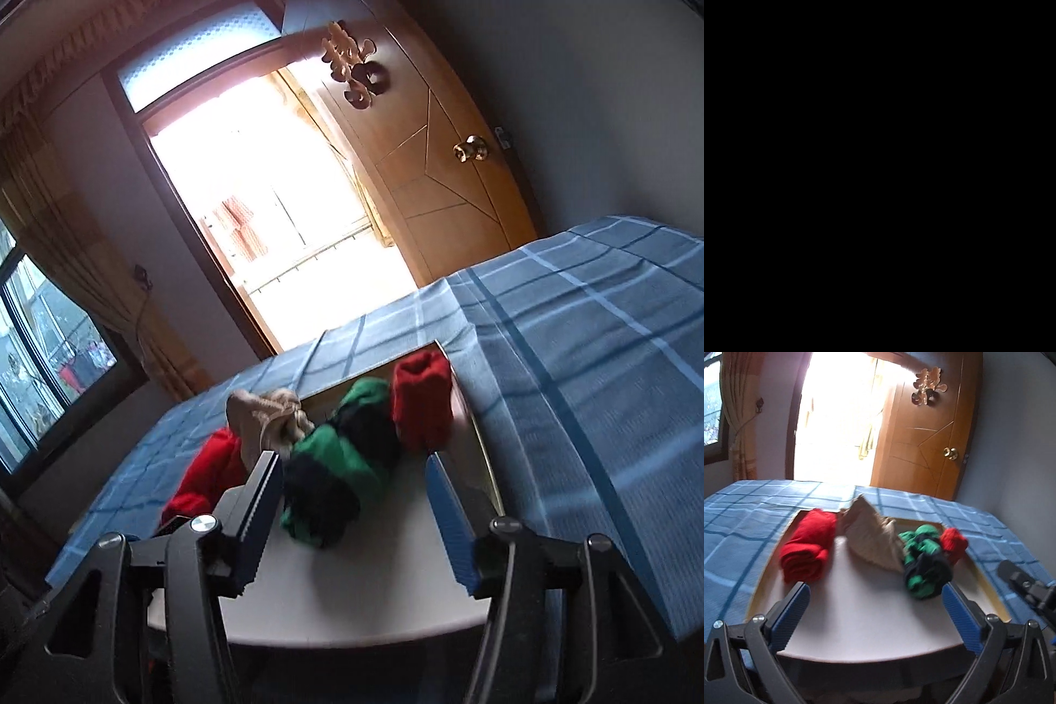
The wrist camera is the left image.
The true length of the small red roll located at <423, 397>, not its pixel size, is 7.6 centimeters.
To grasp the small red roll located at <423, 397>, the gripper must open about 4.2 centimeters.
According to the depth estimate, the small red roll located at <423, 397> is 22.2 centimeters from the camera.
